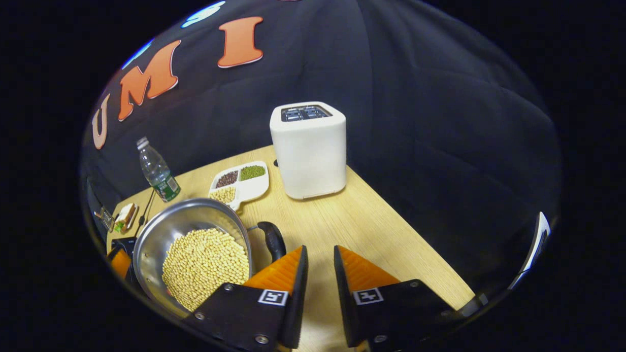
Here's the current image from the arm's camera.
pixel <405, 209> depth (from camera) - 63.6 centimeters
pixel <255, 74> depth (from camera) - 44.5 centimeters
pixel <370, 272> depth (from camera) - 8.7 centimeters
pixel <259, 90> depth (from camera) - 49.5 centimeters
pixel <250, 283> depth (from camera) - 7.7 centimeters
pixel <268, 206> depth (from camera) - 29.7 centimeters
